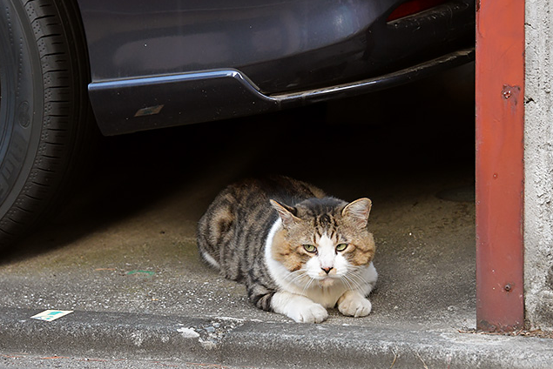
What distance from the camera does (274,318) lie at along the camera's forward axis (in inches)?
142

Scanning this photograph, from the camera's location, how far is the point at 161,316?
3.61 m

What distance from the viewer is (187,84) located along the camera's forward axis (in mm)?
3678

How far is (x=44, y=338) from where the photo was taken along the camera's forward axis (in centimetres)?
356

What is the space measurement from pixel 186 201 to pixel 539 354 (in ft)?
8.60

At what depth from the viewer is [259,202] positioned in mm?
4330

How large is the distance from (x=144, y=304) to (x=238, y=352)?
0.67 meters

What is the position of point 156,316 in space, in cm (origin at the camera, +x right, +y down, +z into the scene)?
(-47, 52, 360)

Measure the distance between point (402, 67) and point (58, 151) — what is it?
1531mm

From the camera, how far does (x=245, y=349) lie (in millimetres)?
3322

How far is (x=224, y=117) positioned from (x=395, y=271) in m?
1.04

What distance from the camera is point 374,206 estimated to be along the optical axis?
475 centimetres

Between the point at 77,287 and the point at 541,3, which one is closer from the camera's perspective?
the point at 541,3

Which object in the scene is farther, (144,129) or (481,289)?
(144,129)

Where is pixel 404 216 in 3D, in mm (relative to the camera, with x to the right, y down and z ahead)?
(650, 161, 4592)

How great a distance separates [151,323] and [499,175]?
1.42m

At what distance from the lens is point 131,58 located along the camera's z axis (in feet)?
12.3

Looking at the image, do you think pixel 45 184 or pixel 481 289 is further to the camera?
pixel 45 184

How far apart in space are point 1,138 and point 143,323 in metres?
1.15

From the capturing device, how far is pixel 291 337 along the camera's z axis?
329cm

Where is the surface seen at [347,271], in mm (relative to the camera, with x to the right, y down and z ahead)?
(287, 356, 3682)
